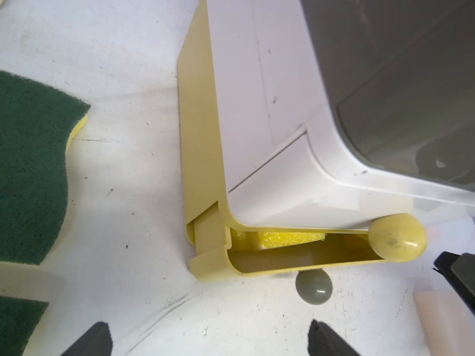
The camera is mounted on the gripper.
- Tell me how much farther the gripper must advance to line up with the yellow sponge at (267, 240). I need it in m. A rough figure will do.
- Close to 0.08m.
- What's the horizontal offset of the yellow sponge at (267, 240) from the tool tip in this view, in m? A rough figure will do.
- Looks like 0.04m to the right.
